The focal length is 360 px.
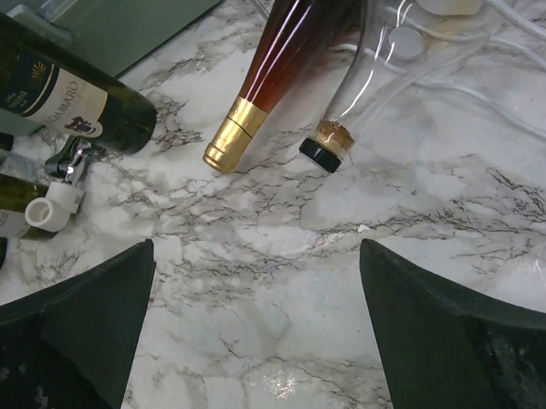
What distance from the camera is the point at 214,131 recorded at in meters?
0.365

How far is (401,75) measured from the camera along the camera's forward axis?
23.4 centimetres

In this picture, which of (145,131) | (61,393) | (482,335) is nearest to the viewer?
(482,335)

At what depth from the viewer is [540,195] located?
8.72 inches

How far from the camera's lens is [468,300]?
8.2 centimetres

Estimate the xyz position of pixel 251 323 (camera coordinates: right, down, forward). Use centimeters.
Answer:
(-1.8, 10.0, 29.9)

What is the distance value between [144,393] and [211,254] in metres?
0.149

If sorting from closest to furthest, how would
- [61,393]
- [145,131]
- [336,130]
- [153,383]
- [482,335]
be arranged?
[482,335] → [61,393] → [336,130] → [153,383] → [145,131]

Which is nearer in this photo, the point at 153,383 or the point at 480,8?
the point at 480,8

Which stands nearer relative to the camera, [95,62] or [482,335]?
[482,335]

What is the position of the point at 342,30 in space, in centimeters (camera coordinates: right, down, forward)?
(5.7, -14.2, 29.0)

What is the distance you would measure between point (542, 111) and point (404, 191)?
0.099 m

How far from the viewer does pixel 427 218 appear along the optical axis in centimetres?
25.0

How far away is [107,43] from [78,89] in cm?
11.0

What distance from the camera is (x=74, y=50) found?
398mm

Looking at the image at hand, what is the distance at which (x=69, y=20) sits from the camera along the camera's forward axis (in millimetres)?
359

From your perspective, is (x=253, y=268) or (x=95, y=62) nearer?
(x=253, y=268)

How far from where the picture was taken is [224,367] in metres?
0.302

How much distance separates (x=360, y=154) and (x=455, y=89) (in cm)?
7.9

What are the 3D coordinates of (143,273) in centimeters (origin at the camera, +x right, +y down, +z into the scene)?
(-4.9, 2.6, 13.6)

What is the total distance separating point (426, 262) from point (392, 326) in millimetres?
152

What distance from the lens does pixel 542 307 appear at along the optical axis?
21.0 cm
